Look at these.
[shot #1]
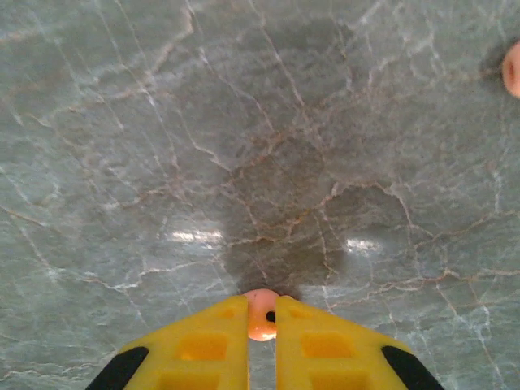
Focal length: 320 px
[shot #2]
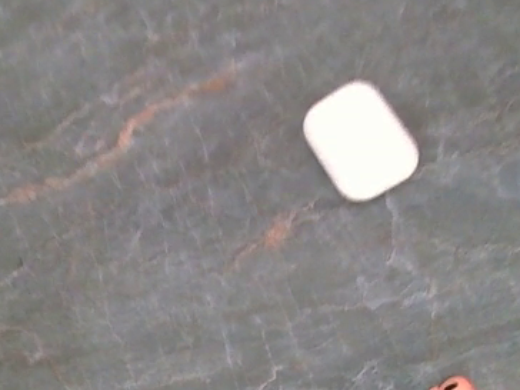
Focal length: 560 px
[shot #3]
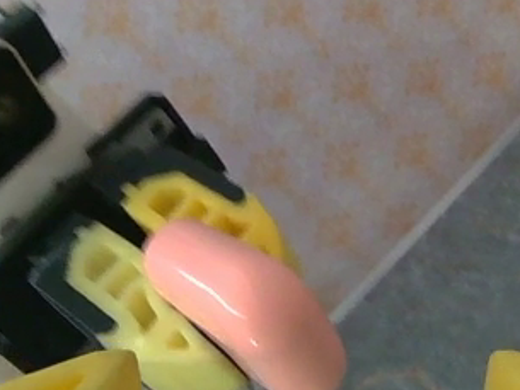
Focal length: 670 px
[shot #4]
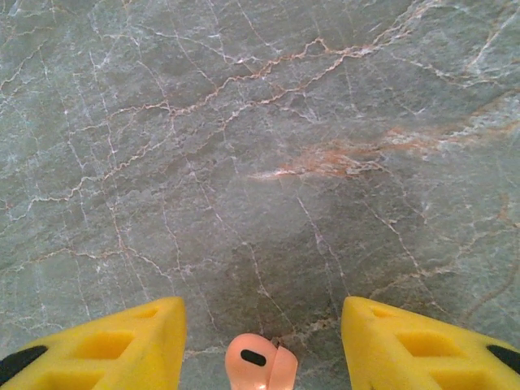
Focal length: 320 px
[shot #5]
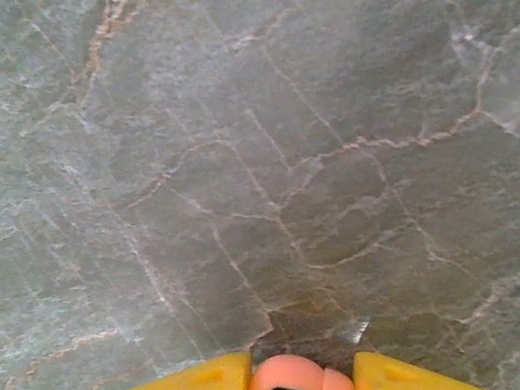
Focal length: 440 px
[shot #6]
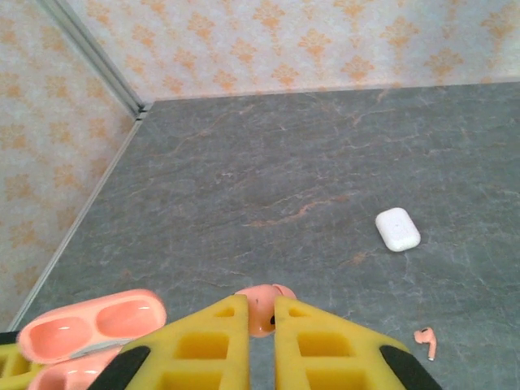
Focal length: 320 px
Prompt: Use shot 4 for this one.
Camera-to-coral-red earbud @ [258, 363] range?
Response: About 9.0 centimeters

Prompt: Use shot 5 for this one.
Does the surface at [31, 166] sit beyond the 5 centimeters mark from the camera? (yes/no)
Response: Yes

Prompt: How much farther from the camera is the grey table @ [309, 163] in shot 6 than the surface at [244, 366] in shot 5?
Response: 46.6 centimeters

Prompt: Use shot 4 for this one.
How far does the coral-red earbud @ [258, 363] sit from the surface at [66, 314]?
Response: About 8.5 centimeters

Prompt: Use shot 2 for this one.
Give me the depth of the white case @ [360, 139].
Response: About 28.8 centimeters

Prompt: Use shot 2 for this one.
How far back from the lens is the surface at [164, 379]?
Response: About 29.5 centimeters

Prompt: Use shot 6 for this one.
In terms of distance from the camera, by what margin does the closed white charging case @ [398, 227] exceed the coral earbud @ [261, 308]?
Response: About 32.5 centimeters

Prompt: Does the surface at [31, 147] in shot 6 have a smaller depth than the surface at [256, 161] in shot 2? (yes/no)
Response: No

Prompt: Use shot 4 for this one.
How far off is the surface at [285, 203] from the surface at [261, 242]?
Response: About 1.5 centimeters

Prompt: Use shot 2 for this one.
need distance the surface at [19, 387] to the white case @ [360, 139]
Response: About 23.9 centimeters

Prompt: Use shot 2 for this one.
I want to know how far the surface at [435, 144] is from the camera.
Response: About 29.9 centimeters

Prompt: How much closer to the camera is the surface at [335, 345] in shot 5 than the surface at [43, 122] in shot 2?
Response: 26.7 centimeters

